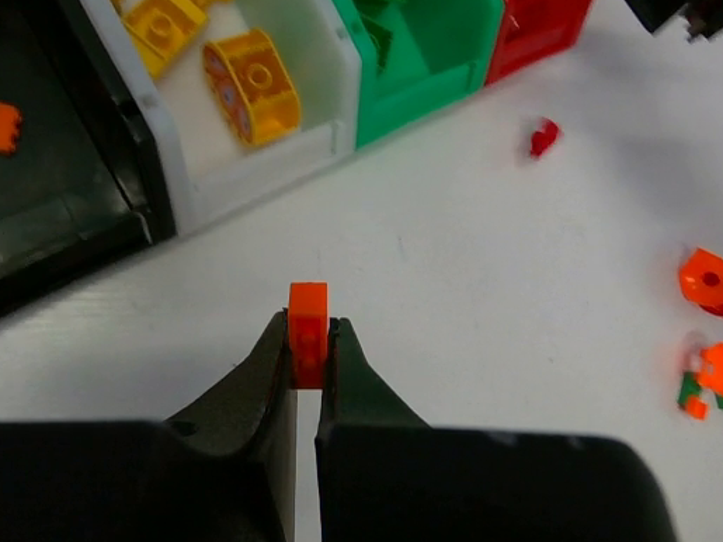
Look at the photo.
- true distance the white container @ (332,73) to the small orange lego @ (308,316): 8.6 inches
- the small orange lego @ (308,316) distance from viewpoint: 4.7 inches
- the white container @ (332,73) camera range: 11.9 inches
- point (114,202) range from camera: 11.7 inches
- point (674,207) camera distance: 21.4 inches
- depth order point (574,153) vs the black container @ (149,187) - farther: Point (574,153)
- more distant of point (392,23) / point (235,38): Point (392,23)
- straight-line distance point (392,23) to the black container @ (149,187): 9.4 inches
